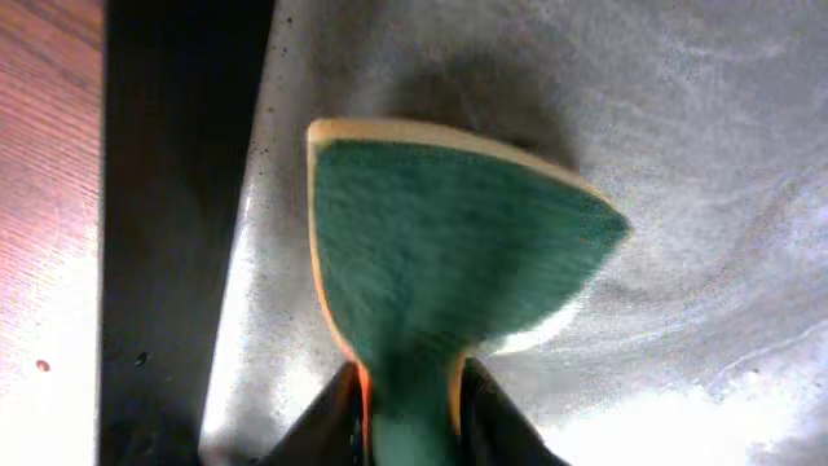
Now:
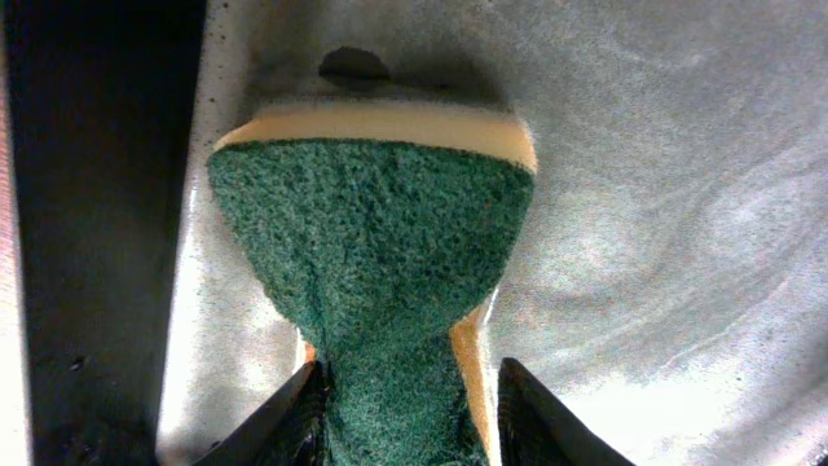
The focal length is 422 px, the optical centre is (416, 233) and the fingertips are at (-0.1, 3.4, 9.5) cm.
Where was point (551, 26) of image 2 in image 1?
[608, 31]
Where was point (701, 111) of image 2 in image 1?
[781, 103]
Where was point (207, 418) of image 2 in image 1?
[248, 420]
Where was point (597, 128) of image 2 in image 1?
[664, 120]
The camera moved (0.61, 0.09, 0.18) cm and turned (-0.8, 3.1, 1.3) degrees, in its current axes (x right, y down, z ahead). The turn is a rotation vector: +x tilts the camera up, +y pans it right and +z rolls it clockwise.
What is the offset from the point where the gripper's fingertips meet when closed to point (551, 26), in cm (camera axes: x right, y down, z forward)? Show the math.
In image 1: (608, 31)
Lens distortion: small
Corrected for the turn = (608, 31) rotated by (0.8, -3.1, -1.3) degrees = (578, 24)
Disparity in x = 578 - 551 = 27 px
Pixels from centre = 578 - 416 = 162 px
Depth = (focal length · move right - pixels from centre · move ahead) / disparity = (422 · 0.61 - 162 · 0.18) / 27 = (257.42 - 29.16) / 27 = 228.26 / 27 = 8.5 cm
Right of the camera = (x - centre x) · depth / focal length = (551 - 416) · 8.5 / 422 = 2.7 cm
Down from the camera = (y - centre y) · depth / focal length = (26 - 233) · 8.5 / 422 = -4.2 cm
Offset = (right, down, depth) - fingertips = (2.7, -4.2, 8.5) - (-0.1, 3.4, 9.5) = (2.8, -7.6, -1.0) cm
Between the fingers? no
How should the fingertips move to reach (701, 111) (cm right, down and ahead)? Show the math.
In image 1: (781, 103)
Lens distortion: too large to triangulate
Estimated depth ≈ 8.8 cm
Right of the camera = (x - centre x) · depth / focal length = (701 - 416) · 8.8 / 422 = 5.9 cm
Down from the camera = (y - centre y) · depth / focal length = (111 - 233) · 8.8 / 422 = -2.5 cm
Offset = (right, down, depth) - fingertips = (5.9, -2.5, 8.8) - (-0.1, 3.4, 9.5) = (6.0, -5.9, -0.7) cm
Between the fingers? no
